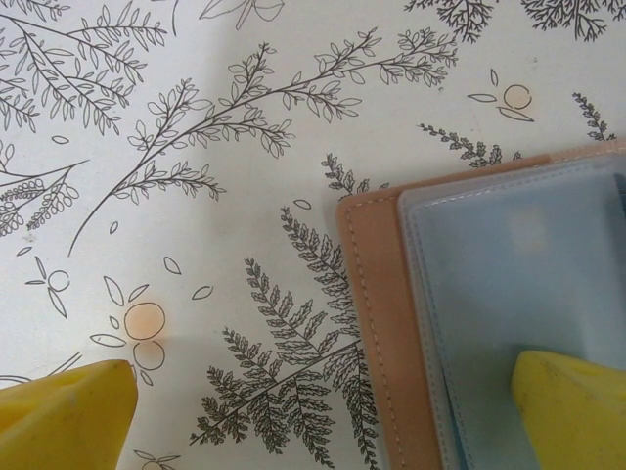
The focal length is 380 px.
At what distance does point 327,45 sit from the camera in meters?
0.114

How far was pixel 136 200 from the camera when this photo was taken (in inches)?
4.55

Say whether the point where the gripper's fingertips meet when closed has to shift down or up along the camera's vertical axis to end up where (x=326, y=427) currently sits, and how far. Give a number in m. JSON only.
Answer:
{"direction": "down", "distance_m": 0.019}

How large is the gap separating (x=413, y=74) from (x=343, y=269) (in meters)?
0.060

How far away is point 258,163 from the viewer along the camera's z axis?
0.113m

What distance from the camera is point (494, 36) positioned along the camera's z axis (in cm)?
10.9

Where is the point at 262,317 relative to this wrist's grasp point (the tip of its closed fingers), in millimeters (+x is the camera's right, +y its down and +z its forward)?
(-17, -11, 16)

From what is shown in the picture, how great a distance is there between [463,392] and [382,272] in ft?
0.124

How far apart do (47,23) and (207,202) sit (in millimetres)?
81

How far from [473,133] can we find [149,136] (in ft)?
0.317

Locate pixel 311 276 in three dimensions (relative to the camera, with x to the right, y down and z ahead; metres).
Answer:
(-0.001, 0.012, 0.109)

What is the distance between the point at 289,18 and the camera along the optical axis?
0.115 metres

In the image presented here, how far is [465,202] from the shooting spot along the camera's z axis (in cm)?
10.0

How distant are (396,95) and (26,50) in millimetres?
120

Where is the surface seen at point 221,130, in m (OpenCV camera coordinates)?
(-0.029, -0.032, 0.115)

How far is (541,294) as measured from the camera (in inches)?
3.87

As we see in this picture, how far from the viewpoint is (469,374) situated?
100mm

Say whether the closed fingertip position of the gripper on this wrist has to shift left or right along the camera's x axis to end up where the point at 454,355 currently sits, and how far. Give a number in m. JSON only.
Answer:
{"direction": "right", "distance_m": 0.035}

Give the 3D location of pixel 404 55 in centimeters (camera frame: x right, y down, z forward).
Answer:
(2.6, -5.3, 11.1)

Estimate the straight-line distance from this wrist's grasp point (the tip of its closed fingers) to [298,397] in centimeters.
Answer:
1.8

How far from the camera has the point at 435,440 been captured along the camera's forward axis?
0.101 metres

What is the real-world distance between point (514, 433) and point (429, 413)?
0.073 ft
